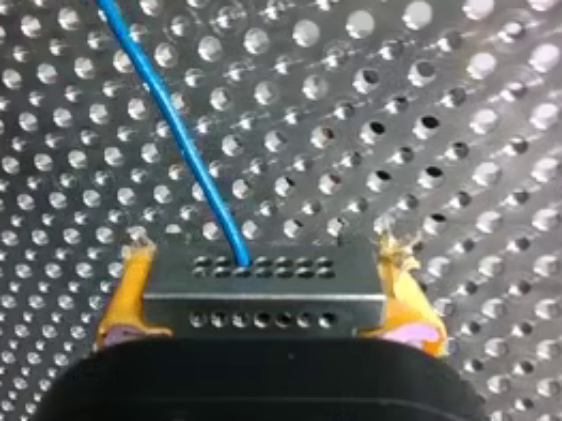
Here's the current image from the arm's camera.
the connector located at column 259, row 285 to the perforated table located at column 505, row 131 dist ... 15 cm
the perforated table located at column 505, row 131 depth estimate ... 23 cm
depth to the spot at pixel column 101, row 261 ... 32 cm
the spot at pixel column 120, row 82 range from camera ... 27 cm
